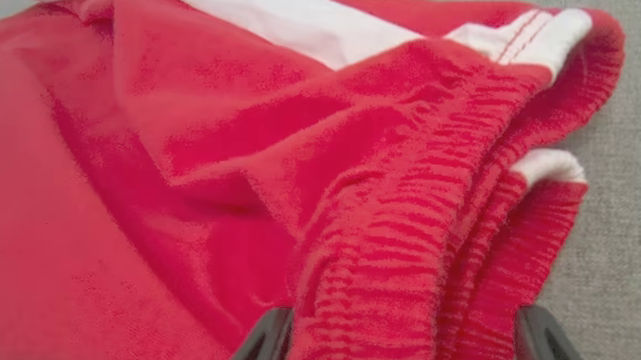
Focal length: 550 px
**Taking depth into account, what's the distance between the garment seen at (104, 178) and the surface at (613, 43)? Roughly is fine. Reply in plain English.**
14 centimeters or so.

**From where this photo was taken, how far away is the surface at (587, 85)? Roughly is fine. Reply in plain English.**
The surface at (587, 85) sits about 13 centimeters away.

**Has the surface at (592, 305) got more than 5 centimeters of space between it and the camera?**
yes

**Give the depth of the garment seen at (104, 178) relative to the camera. Roughly is fine. Reply in plain English.**
Looks like 16 centimeters.

**Range to the surface at (529, 309)? Roughly is fine. Reply in plain English.**
Estimated at 9 centimeters.

**What depth does the camera see the surface at (211, 60) at? Roughly is fine. Reply in plain English.**
I'd say 16 centimeters.

**depth from camera for the surface at (354, 136)
Roughly is fine. Reply in plain English.**
12 centimeters.

**Work out which of the surface at (86, 184) and the surface at (613, 43) is closer to the camera. Reply in plain English.**
The surface at (613, 43) is closest.

